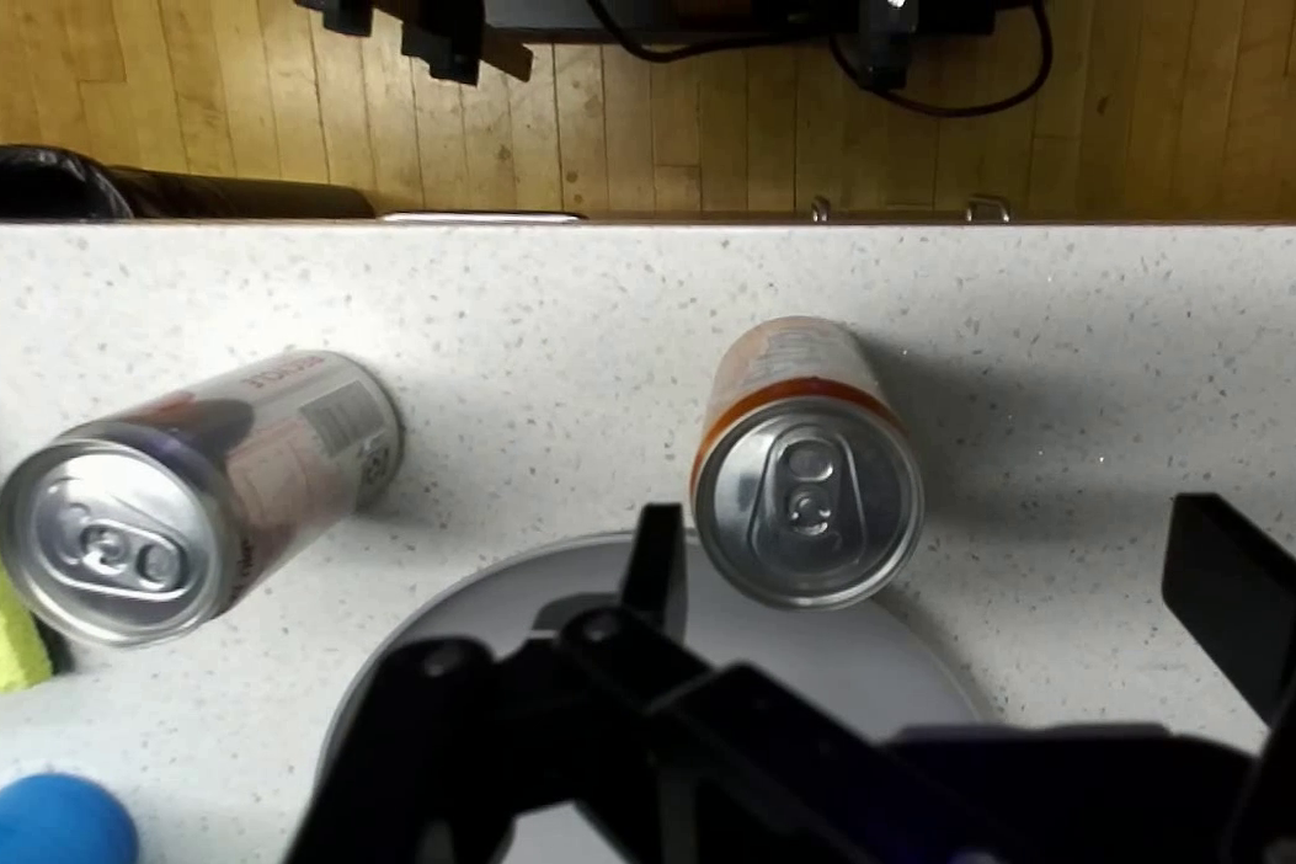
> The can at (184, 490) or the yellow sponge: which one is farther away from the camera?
the yellow sponge
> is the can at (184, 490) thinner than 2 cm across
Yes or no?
no
